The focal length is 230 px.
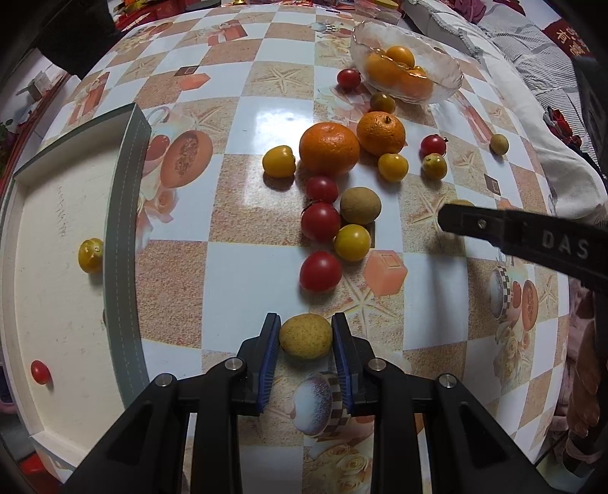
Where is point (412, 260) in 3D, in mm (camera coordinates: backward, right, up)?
(-150, 73, -1)

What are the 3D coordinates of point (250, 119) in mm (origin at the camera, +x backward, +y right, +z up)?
(-158, -44, 110)

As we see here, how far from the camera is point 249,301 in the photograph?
13.3 centimetres

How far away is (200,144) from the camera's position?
0.15 meters

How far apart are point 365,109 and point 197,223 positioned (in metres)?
0.17

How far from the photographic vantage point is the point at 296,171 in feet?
0.50

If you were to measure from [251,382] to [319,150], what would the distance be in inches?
4.81

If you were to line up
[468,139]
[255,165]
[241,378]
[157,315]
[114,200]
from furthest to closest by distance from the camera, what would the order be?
1. [468,139]
2. [255,165]
3. [157,315]
4. [114,200]
5. [241,378]

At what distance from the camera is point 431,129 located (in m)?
0.18

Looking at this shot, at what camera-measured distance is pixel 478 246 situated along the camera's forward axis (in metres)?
0.16

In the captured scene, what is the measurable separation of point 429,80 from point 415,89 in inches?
0.72

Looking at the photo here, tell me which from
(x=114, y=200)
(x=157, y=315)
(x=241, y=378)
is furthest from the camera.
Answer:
(x=157, y=315)

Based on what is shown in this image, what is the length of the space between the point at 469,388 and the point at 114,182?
294 mm

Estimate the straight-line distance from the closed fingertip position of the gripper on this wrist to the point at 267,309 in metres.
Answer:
0.02

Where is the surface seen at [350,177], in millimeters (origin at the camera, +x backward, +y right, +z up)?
(-156, 31, 57)

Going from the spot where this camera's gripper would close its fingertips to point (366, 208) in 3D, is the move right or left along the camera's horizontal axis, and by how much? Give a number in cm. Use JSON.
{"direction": "right", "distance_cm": 3.6}

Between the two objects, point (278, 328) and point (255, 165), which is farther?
point (255, 165)

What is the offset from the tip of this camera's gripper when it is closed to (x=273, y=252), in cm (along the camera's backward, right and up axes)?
(-0.9, -1.9, 3.9)

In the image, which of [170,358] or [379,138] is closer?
[170,358]

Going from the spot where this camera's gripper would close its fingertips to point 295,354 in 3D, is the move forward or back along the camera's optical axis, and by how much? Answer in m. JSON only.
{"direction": "back", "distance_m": 0.020}

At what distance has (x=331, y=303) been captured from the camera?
0.452 ft

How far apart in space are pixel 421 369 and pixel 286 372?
3.63 inches

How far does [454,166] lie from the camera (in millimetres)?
174

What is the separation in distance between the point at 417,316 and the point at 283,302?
8.9 centimetres

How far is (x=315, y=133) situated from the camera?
5.02 inches

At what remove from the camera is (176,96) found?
15.7 cm

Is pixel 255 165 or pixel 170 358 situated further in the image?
pixel 255 165
